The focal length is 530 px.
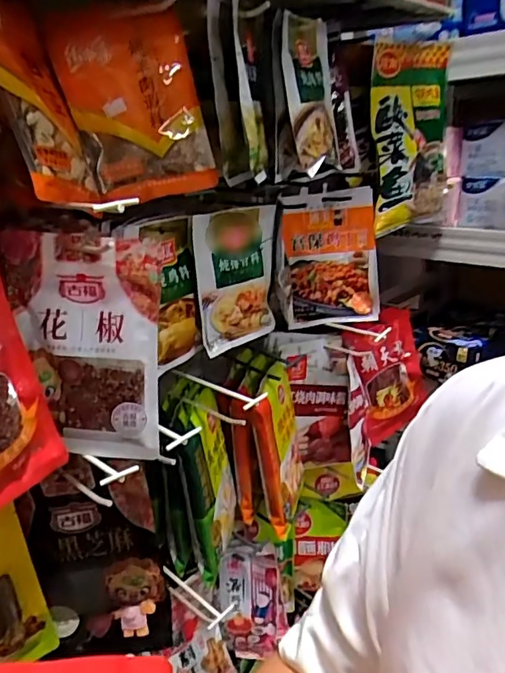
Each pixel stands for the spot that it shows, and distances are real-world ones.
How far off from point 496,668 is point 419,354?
87.1 cm

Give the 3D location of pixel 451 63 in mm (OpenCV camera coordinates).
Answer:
(322, -441, 848)

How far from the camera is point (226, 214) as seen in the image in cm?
62.2

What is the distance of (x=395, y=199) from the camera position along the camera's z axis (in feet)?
2.715

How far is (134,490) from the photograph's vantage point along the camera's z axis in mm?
565

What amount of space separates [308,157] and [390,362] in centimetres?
46.8

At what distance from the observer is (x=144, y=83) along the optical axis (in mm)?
524

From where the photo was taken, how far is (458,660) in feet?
0.684

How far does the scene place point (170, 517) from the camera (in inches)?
27.35

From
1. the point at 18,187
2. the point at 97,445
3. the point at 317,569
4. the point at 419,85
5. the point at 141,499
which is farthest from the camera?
the point at 317,569

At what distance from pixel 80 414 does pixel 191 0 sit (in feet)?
1.441

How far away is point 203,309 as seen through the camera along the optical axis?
641 millimetres

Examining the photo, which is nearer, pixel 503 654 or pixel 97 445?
pixel 503 654

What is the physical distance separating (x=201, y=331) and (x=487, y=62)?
63.1cm

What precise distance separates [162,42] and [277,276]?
31.1 cm

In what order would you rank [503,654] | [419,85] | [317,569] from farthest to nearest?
[317,569] > [419,85] > [503,654]

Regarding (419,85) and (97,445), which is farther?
(419,85)

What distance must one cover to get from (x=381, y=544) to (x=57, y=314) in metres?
0.355

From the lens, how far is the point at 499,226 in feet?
2.995

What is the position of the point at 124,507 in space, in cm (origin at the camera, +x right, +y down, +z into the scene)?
(-13.7, 18.3, 57.0)

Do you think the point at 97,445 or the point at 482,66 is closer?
the point at 97,445

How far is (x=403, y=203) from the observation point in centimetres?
83.5

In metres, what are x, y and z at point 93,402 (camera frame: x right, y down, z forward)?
(-0.148, 0.061, 0.493)
